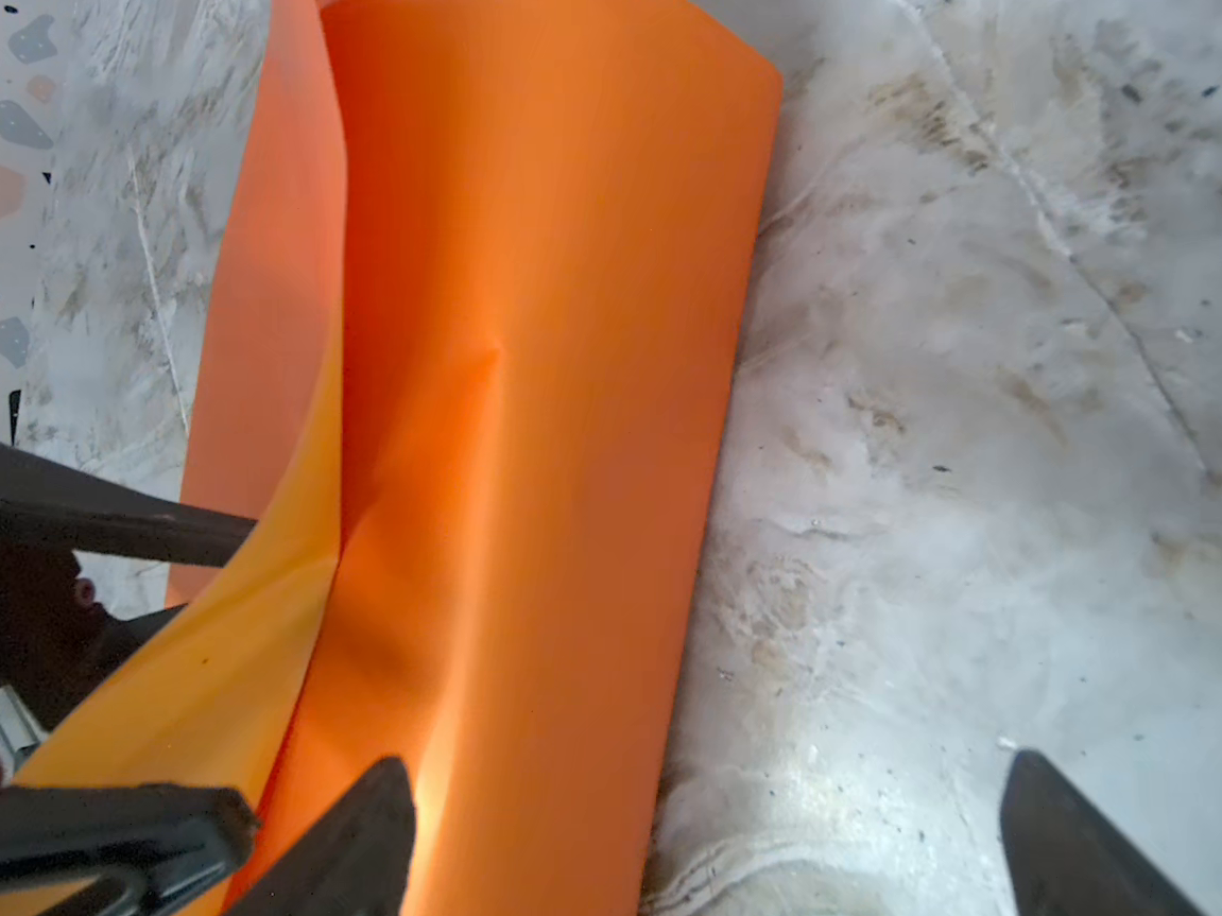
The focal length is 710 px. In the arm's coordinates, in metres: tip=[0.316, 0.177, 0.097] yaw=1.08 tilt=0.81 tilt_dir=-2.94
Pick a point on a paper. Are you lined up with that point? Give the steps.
Paper: at (534, 307)
Going straight down, the gripper lands at: (911, 670)
Offset right in the picture ≈ -0.046 m
Offset up in the picture ≈ 0.069 m
Picture right, in the arm's axes = (cos(yaw), sin(yaw)) = (cos(1.08), sin(1.08)) = (0.471, 0.882)
Picture up, in the arm's axes = (-sin(yaw), cos(yaw)) = (-0.882, 0.471)
Move = offset right × picture right + offset up × picture up = -0.046 × (0.471, 0.882) + 0.069 × (-0.882, 0.471) = (-0.083, -0.008) m
Goal = tip + move = (0.316, 0.177) + (-0.083, -0.008) = (0.233, 0.169) m
Distance to move = √((-0.083)² + (-0.008)²) = 0.083 m
Lined up (within 0.02 m)? 0.083 ≥ 0.02, so no
